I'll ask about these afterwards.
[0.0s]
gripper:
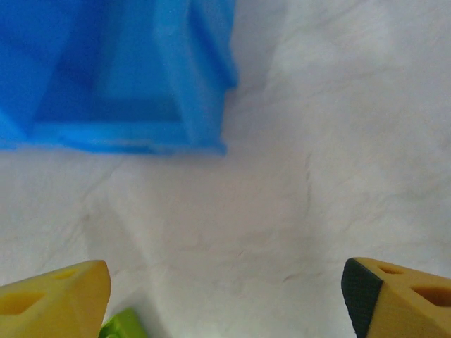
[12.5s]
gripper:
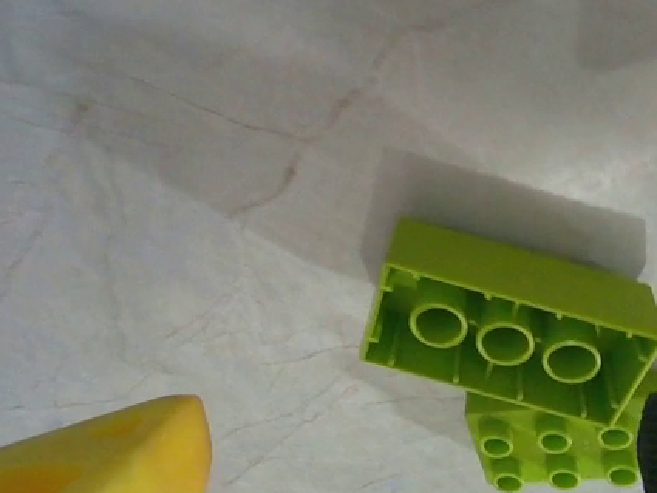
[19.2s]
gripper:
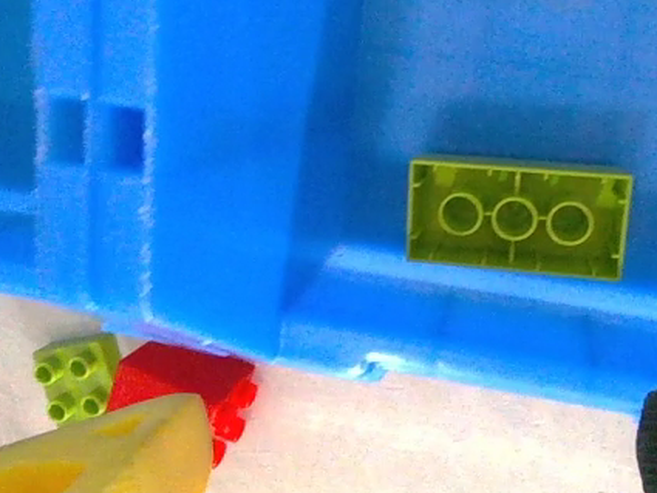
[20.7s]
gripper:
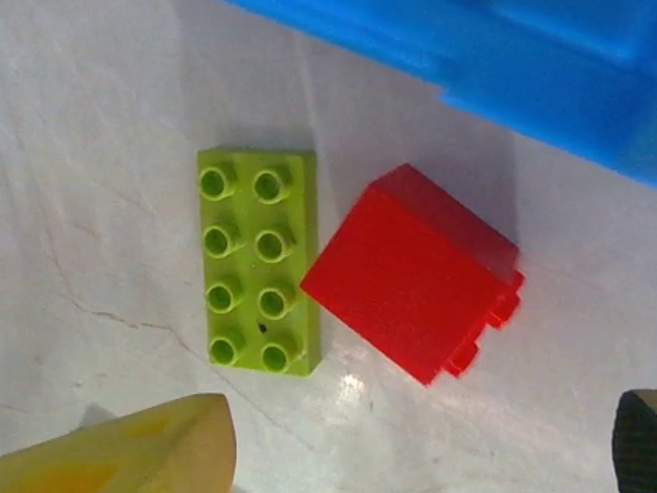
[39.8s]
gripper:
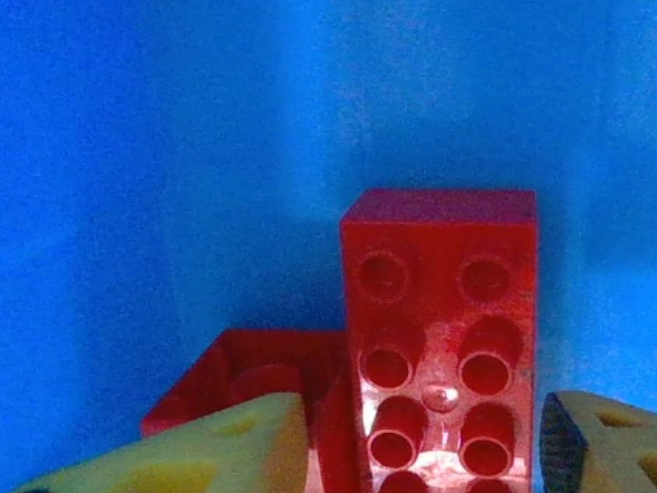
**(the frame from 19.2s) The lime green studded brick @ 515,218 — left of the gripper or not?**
no

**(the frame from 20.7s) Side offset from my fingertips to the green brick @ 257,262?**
left 0.045 m

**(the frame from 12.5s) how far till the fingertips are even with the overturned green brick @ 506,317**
approximately 0.043 m

